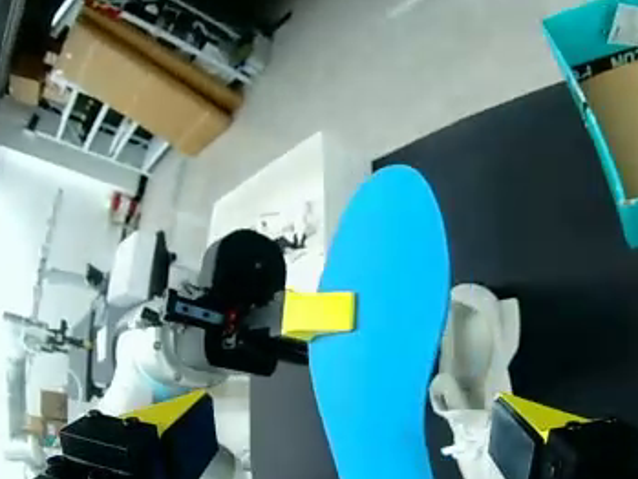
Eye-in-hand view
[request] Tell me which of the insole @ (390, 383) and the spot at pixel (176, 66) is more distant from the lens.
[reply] the spot at pixel (176, 66)
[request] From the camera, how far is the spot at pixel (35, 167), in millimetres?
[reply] roughly 3812mm
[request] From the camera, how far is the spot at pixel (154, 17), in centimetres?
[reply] roughly 270.1cm
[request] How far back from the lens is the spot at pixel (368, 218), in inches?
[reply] roughly 8.8in
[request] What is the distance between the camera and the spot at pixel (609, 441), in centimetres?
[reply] roughly 5.5cm
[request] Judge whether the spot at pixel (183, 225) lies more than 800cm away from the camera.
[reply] no
